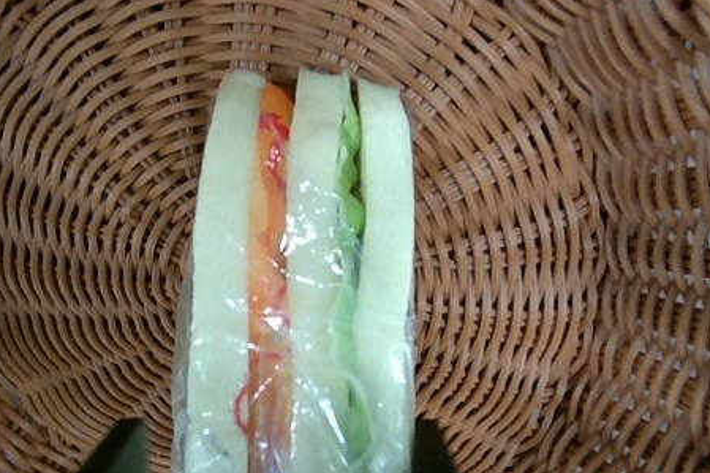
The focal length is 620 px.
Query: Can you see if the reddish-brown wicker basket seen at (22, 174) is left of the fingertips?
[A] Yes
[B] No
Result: A
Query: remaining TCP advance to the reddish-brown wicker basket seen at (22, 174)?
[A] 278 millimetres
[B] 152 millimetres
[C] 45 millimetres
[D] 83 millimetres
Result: C
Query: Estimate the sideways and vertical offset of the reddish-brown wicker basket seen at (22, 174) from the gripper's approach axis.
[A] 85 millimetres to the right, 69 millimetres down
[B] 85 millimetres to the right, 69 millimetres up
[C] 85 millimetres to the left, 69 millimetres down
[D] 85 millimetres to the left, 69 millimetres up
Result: D
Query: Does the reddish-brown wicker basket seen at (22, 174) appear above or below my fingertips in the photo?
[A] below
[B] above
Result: B
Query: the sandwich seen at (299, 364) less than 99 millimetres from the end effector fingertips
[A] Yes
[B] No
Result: A
